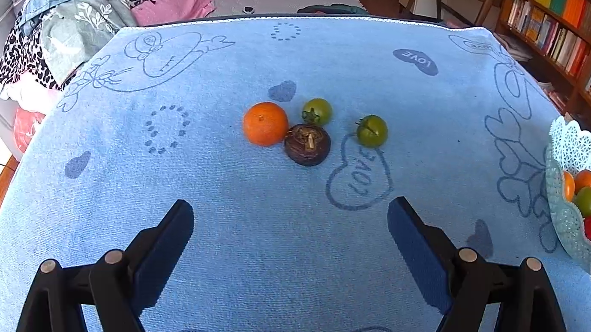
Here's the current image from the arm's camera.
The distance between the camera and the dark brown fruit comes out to 22 cm.
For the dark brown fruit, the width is 4 cm.
